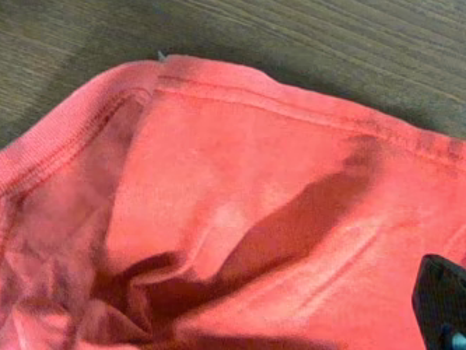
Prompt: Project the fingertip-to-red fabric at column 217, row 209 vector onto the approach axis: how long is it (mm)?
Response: 102

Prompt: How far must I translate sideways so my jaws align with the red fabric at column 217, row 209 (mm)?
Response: right: 9

